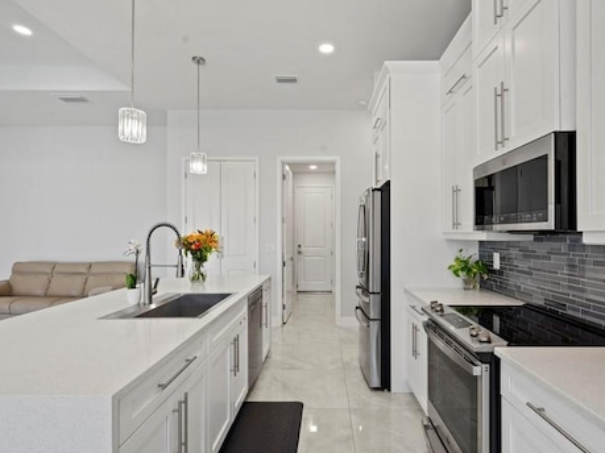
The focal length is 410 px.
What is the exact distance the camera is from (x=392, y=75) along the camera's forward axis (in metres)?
3.26

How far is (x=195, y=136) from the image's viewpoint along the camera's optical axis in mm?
5991

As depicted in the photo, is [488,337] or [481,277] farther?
[481,277]

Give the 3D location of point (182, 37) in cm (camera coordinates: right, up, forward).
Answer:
(-105, 167, 379)

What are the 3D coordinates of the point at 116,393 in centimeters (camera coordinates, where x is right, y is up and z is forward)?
(-48, -44, 108)

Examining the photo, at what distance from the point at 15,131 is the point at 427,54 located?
20.6ft

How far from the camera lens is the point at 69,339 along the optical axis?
63.0 inches

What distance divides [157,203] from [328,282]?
14.5 ft

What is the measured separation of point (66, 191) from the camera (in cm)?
667

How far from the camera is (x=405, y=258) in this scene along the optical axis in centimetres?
323

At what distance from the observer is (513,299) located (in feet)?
8.32

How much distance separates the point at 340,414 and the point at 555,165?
218 cm

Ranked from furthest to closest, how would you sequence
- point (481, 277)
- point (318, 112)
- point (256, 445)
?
1. point (318, 112)
2. point (481, 277)
3. point (256, 445)

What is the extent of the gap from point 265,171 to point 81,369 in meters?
4.82

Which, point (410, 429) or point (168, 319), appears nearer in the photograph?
point (168, 319)

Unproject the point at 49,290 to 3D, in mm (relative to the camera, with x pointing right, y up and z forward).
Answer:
(-3549, -911, 5962)

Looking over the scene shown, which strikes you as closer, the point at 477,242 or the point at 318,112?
the point at 477,242

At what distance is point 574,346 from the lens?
144cm

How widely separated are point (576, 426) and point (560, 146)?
991mm

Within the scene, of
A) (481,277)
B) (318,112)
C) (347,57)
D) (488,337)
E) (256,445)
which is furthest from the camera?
(318,112)

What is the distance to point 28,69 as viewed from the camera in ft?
17.1

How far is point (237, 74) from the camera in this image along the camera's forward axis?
4613 millimetres

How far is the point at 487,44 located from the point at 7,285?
661cm
